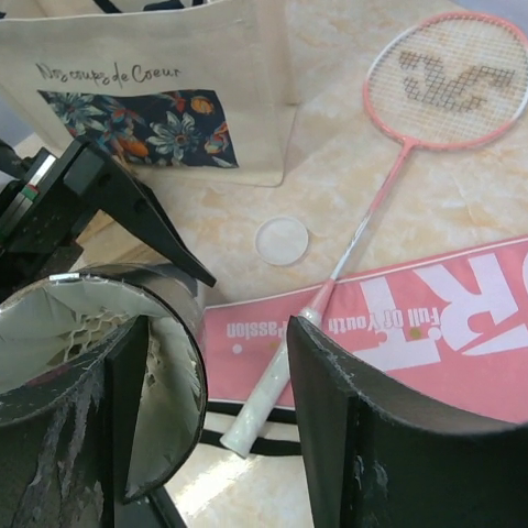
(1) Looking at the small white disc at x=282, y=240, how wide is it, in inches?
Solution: 2.5 in
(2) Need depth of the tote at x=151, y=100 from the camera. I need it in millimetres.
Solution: 476 mm
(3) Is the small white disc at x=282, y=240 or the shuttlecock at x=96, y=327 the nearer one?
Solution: the shuttlecock
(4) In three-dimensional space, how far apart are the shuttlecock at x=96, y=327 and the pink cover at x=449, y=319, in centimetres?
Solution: 41.1 cm
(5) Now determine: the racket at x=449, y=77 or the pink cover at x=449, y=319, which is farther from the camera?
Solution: the racket
